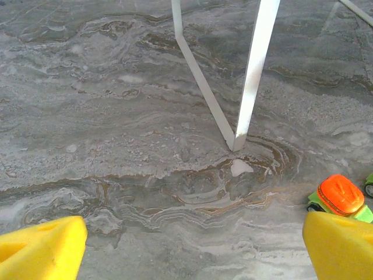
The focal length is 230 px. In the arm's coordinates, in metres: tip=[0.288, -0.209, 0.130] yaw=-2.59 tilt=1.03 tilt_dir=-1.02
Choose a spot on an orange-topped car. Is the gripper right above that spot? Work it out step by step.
Orange-topped car: pixel (340, 195)
Where the gripper would land: (192, 259)
Gap right in the image ≈ 0.114 m
Gap up in the image ≈ 0.039 m
Image right, in the arm's axes = (cos(yaw), sin(yaw)) = (cos(-2.59), sin(-2.59)) = (-0.852, -0.524)
Image up, in the arm's axes = (-sin(yaw), cos(yaw)) = (0.524, -0.852)
Move = gap right * image right + gap up * image up = 0.114 * (-0.852, -0.524) + 0.039 * (0.524, -0.852) = (-0.077, -0.093) m
Target = tip + move = (0.288, -0.209) + (-0.077, -0.093) = (0.211, -0.302) m
Distance to move = sqrt((-0.077)^2 + (-0.093)^2) = 0.121 m
Lined up (within 0.02 m)? 0.121 >= 0.02, so no
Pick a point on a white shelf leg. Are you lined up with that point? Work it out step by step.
White shelf leg: pixel (255, 70)
Where the gripper would land: (192, 259)
Gap right in the image ≈ 0.042 m
Gap up in the image ≈ 0.099 m
Image right, in the arm's axes = (cos(yaw), sin(yaw)) = (cos(-2.59), sin(-2.59)) = (-0.852, -0.524)
Image up, in the arm's axes = (-sin(yaw), cos(yaw)) = (0.524, -0.852)
Move = gap right * image right + gap up * image up = 0.042 * (-0.852, -0.524) + 0.099 * (0.524, -0.852) = (0.016, -0.106) m
Target = tip + move = (0.288, -0.209) + (0.016, -0.106) = (0.304, -0.315) m
Distance to move = sqrt(0.016^2 + (-0.106)^2) = 0.107 m
Lined up (within 0.02 m)? 0.107 >= 0.02, so no
